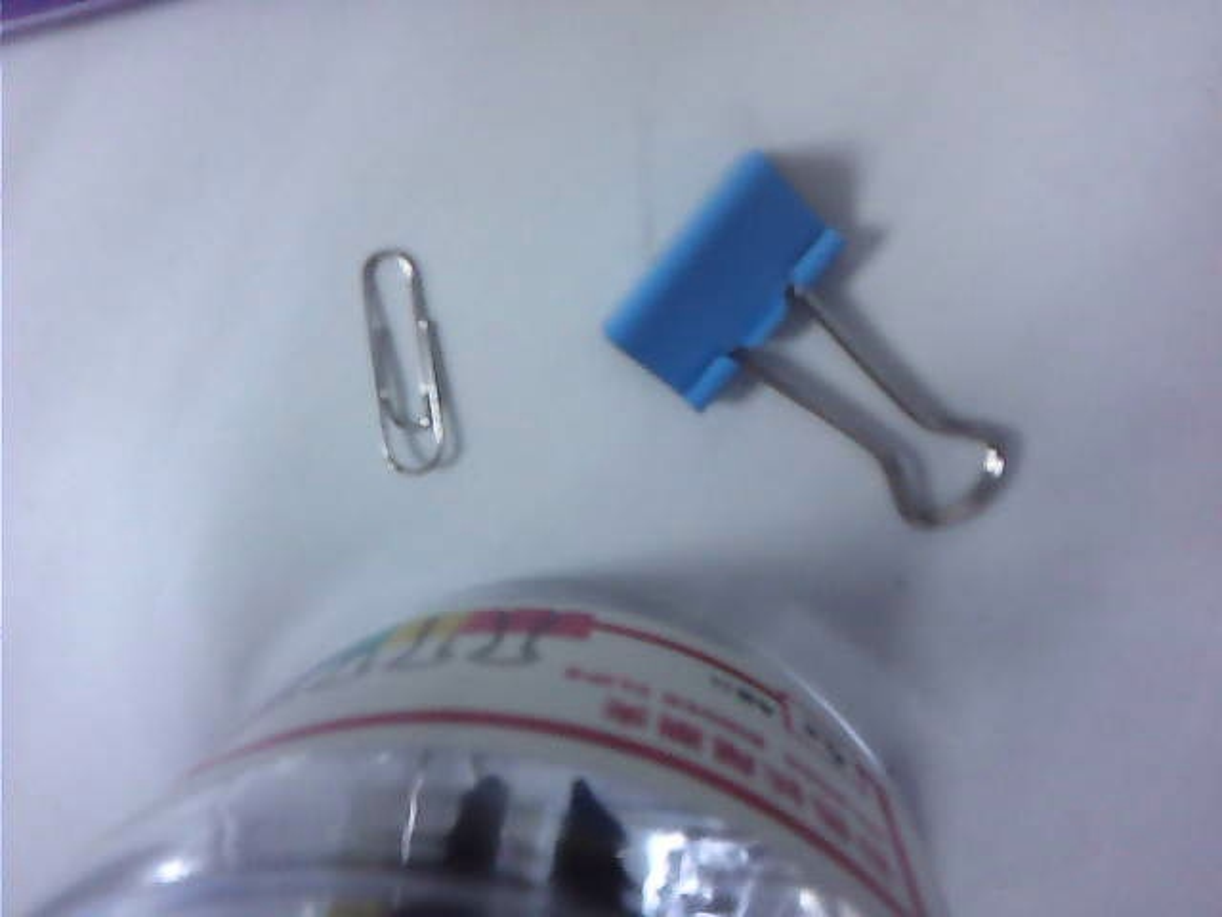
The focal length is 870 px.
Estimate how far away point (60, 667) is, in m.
0.123
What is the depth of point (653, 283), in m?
0.096
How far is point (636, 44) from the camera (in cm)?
10.1
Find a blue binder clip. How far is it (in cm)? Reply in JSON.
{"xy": [736, 277], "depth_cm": 9.7}
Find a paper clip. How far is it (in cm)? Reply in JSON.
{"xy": [405, 362], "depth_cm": 11.0}
